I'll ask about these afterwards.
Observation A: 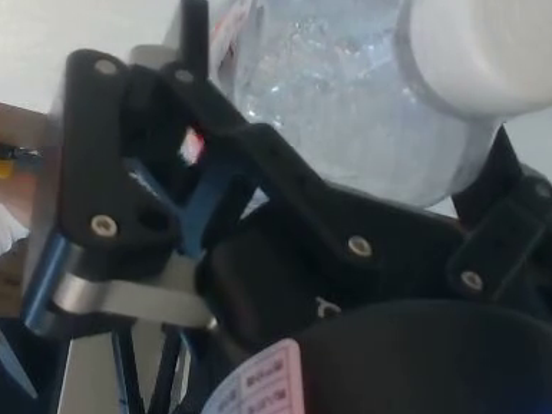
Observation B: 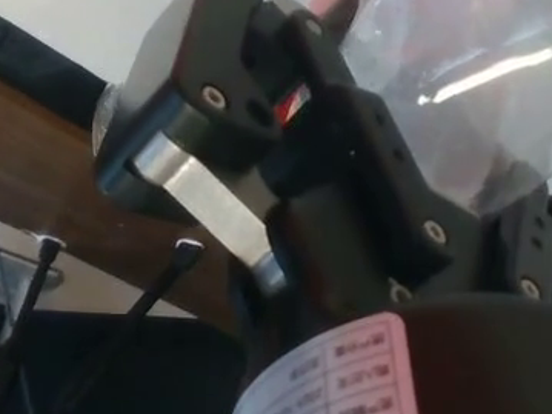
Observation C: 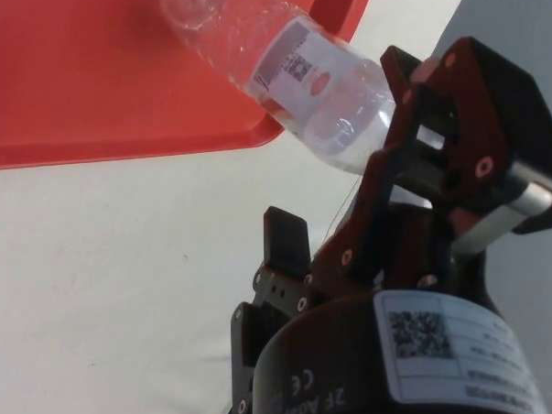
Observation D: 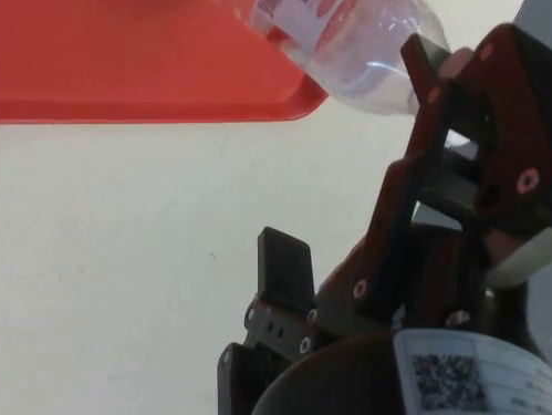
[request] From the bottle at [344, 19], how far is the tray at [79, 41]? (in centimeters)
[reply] 19.0 cm
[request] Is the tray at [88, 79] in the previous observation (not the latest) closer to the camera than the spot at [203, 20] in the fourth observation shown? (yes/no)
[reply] yes
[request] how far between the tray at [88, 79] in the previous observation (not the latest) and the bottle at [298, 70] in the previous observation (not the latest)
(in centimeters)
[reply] 16.0 cm
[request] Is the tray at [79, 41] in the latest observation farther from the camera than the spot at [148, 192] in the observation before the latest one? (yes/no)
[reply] no
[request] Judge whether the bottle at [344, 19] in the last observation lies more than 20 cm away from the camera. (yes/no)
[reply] yes
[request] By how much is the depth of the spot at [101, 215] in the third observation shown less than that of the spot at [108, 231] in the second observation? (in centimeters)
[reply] 58.7 cm
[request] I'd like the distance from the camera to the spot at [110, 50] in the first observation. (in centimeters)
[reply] 35.5 cm
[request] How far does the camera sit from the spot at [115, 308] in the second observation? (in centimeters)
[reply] 157.2 cm
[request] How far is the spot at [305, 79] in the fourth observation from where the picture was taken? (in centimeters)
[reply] 55.4 cm
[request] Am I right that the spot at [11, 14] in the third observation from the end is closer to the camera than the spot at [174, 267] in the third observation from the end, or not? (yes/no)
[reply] yes
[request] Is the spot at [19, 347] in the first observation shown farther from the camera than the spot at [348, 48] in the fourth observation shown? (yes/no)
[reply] yes
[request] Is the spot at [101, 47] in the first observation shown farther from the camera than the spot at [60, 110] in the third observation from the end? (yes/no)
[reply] no
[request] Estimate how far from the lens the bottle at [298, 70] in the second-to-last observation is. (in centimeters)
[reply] 30.2 cm
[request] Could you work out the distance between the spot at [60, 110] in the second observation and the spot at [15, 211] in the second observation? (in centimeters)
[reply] 34.7 cm
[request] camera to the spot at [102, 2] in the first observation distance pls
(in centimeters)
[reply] 29.2 cm
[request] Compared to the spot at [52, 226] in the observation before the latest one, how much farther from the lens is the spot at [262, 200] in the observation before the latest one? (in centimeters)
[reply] 18.6 cm
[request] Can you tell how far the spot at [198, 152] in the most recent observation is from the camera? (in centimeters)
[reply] 53.9 cm
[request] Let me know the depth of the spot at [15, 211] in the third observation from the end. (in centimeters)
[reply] 109.9 cm
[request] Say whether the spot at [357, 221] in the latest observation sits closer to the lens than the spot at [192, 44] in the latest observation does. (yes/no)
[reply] no
